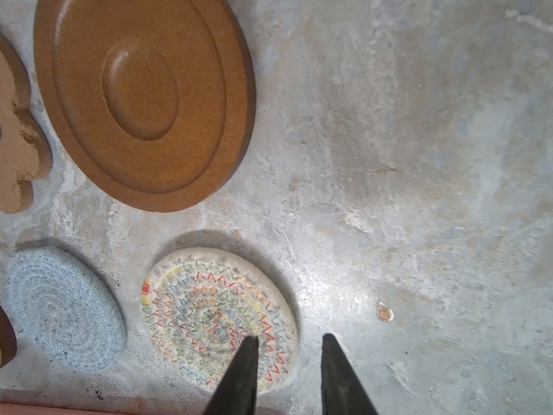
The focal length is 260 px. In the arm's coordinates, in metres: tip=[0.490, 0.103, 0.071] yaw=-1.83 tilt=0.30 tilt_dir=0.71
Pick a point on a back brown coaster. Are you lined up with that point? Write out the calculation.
Back brown coaster: at (146, 76)
Where the gripper would land: (304, 274)
Error right in the image ≈ -0.075 m
Error up in the image ≈ 0.095 m
Image right, in the arm's axes = (cos(yaw), sin(yaw)) = (cos(-1.83), sin(-1.83)) = (-0.256, -0.967)
Image up, in the arm's axes = (-sin(yaw), cos(yaw)) = (0.967, -0.256)
Move = error right · image right + error up · image up = -0.075 · (-0.256, -0.967) + 0.095 · (0.967, -0.256) = (0.111, 0.048) m
Goal = tip + move = (0.490, 0.103) + (0.111, 0.048) = (0.601, 0.151) m
Distance to move = √(0.111² + 0.048²) = 0.121 m
Lined up (within 0.02 m)? 0.121 ≥ 0.02, so no
